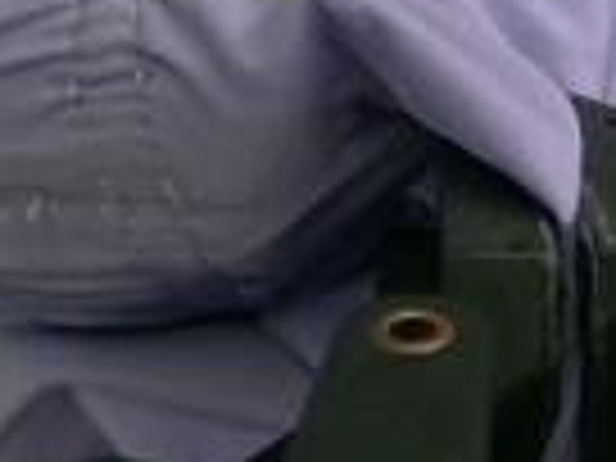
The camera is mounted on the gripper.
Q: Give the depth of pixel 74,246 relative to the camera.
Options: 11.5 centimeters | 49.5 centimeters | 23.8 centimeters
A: 11.5 centimeters
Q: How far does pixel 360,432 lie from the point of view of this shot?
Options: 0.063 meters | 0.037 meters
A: 0.063 meters
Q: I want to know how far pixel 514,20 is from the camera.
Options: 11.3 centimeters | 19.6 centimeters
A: 11.3 centimeters
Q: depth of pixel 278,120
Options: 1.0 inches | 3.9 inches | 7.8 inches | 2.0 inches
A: 3.9 inches
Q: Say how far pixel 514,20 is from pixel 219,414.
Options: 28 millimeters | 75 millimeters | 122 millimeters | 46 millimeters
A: 75 millimeters
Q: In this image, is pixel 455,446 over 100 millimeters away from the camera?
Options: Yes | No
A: No
